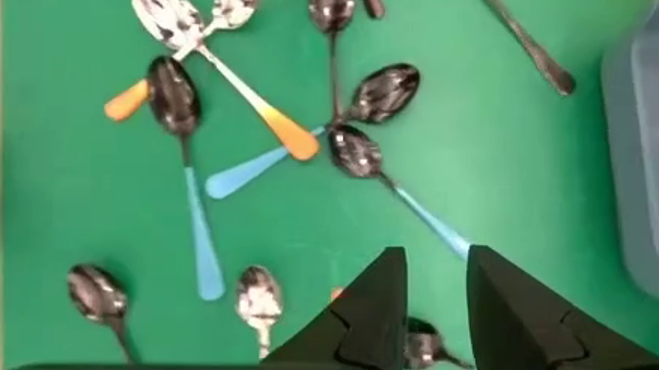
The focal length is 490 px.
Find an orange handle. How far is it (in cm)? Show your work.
Position in the image: (124, 106)
Opposite edges: (107, 116), (148, 89)
Span in the image = sqrt((148 - 107)^2 + (116 - 89)^2) = 49 px
Actual span ≈ 4.1 cm
Depth = focal length * actual span / span in the image = 490 * 4.1 / 49 = 41.0 cm
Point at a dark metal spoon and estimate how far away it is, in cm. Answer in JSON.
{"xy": [97, 294], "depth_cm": 37.5}
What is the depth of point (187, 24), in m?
0.412
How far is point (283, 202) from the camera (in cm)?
41.6
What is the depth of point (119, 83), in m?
0.415
